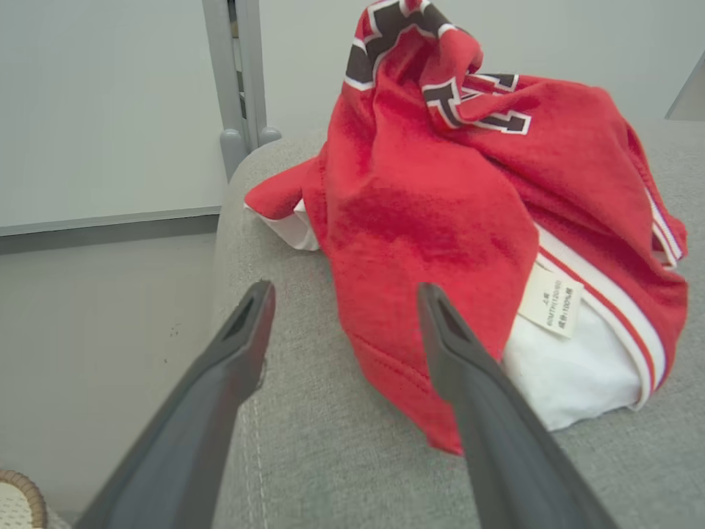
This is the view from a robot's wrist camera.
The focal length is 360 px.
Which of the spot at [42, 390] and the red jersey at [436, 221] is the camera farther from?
the spot at [42, 390]
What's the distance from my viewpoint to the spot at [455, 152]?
15.4 centimetres
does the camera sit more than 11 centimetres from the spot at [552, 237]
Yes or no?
yes
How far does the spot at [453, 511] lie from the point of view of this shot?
13.9 centimetres
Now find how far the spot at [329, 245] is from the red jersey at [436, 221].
5.2 centimetres
